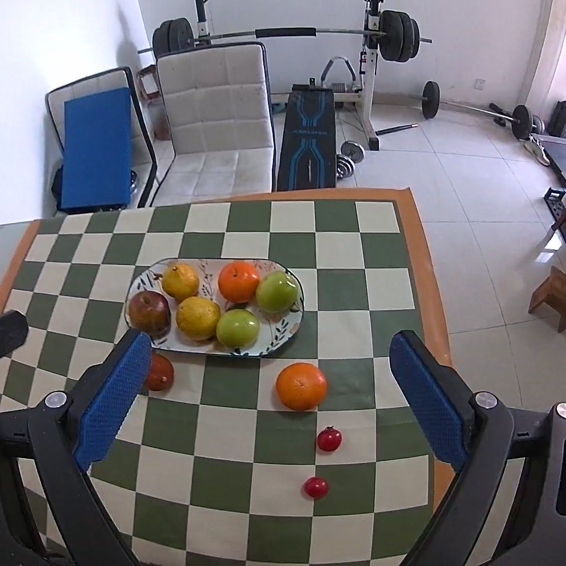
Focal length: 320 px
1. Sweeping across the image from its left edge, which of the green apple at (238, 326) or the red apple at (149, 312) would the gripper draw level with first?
The red apple.
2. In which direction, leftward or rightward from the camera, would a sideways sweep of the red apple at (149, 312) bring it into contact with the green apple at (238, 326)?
Rightward.
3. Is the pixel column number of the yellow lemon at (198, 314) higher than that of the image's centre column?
No.
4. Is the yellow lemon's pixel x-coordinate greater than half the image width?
No.
